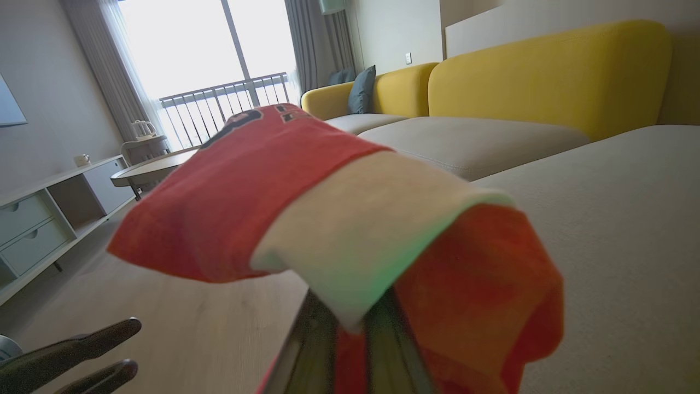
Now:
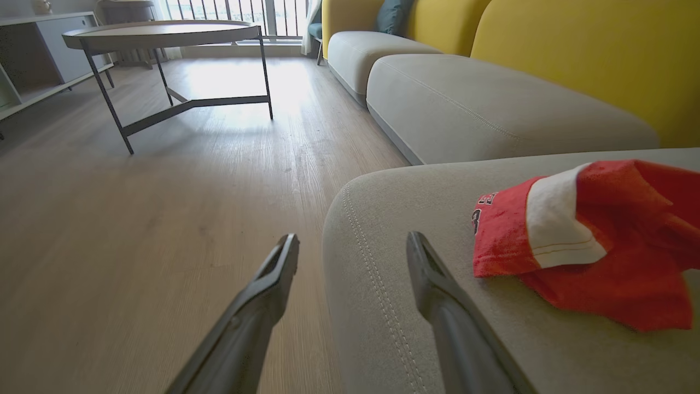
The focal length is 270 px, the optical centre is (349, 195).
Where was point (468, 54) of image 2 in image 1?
[427, 114]
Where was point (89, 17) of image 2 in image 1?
[120, 160]
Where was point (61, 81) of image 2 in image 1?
[104, 213]
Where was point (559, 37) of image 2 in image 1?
[488, 86]
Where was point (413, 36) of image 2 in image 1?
[381, 110]
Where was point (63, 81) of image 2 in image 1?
[105, 213]
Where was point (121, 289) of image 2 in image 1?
[188, 366]
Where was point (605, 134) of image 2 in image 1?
[532, 148]
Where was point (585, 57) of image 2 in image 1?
[511, 95]
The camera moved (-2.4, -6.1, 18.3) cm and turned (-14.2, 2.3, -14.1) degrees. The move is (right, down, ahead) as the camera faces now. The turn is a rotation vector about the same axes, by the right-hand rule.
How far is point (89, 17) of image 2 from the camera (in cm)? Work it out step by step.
Same point in image 1: (120, 160)
Lens distortion: too large to triangulate
Depth ≈ 166.1 cm
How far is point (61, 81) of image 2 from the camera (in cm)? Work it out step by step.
Same point in image 1: (104, 213)
Lens distortion: too large to triangulate
Depth ≈ 144.5 cm
